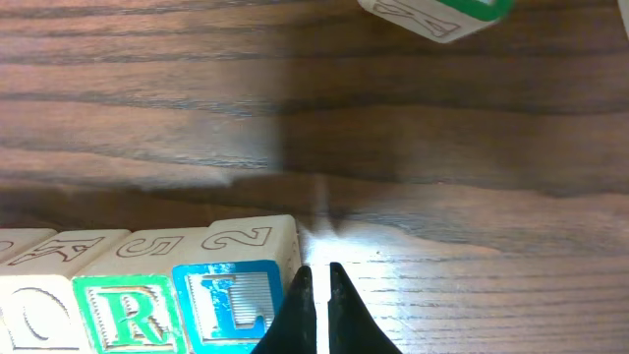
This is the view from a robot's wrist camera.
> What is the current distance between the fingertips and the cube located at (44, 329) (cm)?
8.1 cm
